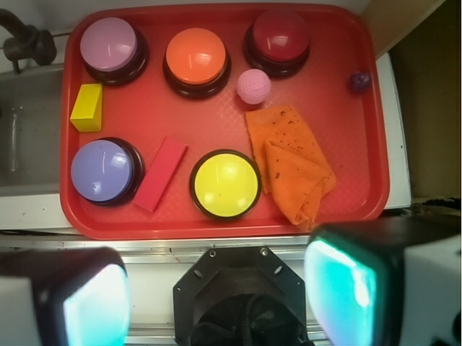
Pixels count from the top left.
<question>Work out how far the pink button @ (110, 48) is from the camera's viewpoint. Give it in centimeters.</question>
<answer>27.2 cm</answer>
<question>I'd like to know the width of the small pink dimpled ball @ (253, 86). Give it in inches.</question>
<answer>1.6 in</answer>
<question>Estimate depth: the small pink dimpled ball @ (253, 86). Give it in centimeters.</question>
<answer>27.5 cm</answer>
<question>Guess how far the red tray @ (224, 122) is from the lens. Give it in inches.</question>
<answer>11.7 in</answer>
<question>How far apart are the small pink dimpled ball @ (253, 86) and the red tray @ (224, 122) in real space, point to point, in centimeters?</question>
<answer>5.5 cm</answer>
